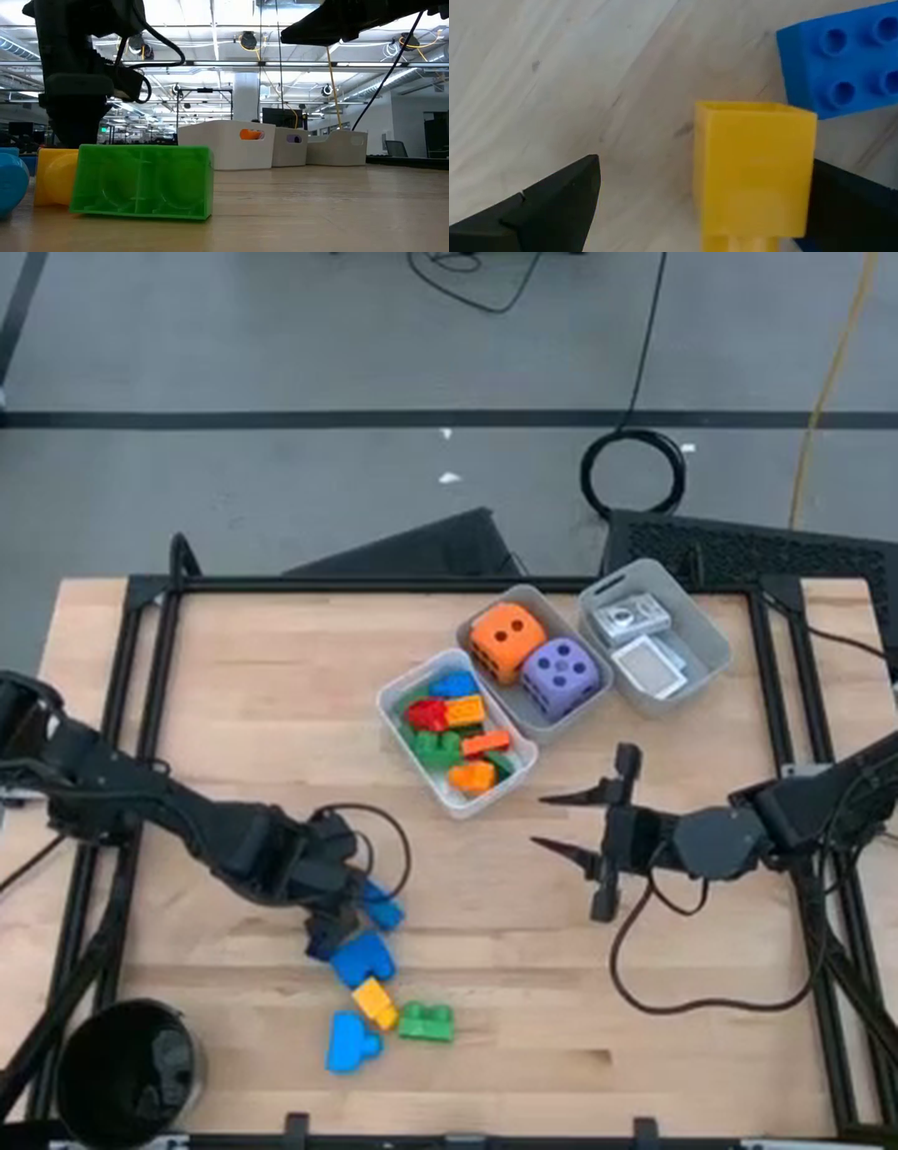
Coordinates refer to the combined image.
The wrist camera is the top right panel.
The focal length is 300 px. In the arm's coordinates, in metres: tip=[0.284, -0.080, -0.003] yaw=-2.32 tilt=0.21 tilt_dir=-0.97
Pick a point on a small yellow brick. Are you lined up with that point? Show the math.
Small yellow brick: at (753, 176)
Where the gripper would land: (692, 163)
Error right in the image ≈ 0.015 m
Error up in the image ≈ 0.004 m
Image right, in the arm's axes = (cos(yaw), sin(yaw)) = (cos(-2.32), sin(-2.32)) = (-0.681, -0.732)
Image up, in the arm's axes = (-sin(yaw), cos(yaw)) = (0.732, -0.681)
Move = error right × image right + error up × image up = 0.015 × (-0.681, -0.732) + 0.004 × (0.732, -0.681) = (-0.007, -0.014) m
Target = tip + move = (0.284, -0.080) + (-0.007, -0.014) = (0.277, -0.094) m
Length of the move = √((-0.007)² + (-0.014)²) = 0.016 m
Lined up (within 0.02 m)? 0.016 < 0.02, so yes
